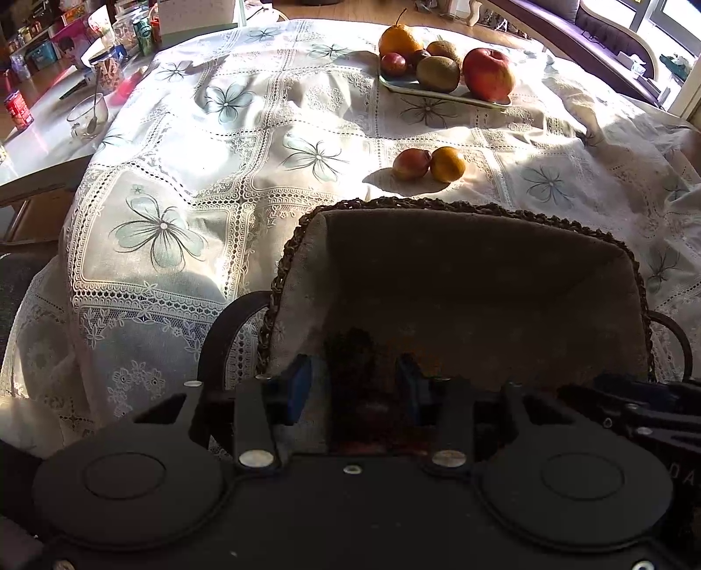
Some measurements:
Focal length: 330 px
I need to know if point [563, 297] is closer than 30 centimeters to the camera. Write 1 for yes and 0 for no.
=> 1
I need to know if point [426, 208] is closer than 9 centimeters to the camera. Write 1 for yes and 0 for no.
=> 0
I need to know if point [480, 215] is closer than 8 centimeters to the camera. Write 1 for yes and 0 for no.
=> 0
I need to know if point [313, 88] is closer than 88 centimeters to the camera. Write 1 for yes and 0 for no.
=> 1
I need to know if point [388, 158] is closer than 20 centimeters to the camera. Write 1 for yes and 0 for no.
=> 0
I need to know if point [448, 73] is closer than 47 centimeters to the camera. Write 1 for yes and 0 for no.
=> 1
